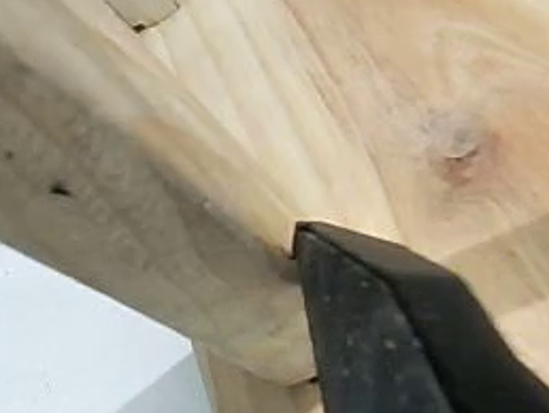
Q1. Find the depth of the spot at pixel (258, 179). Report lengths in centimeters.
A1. 10.6 centimeters

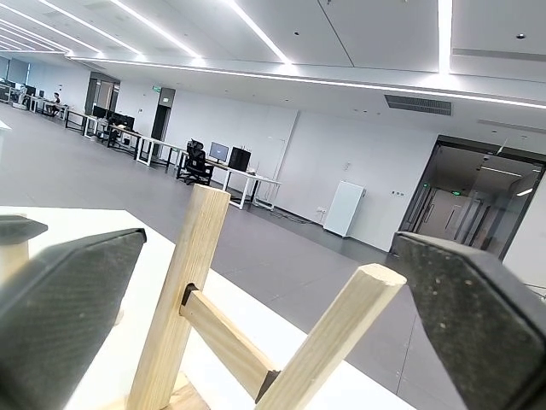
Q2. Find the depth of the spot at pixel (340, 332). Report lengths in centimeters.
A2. 14.0 centimeters

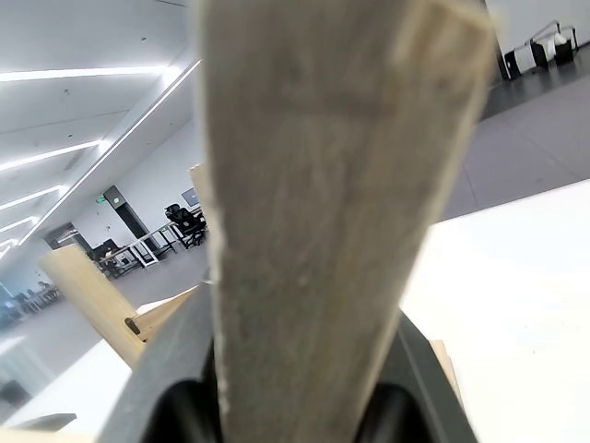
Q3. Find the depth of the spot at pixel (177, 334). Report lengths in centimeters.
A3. 6.7 centimeters

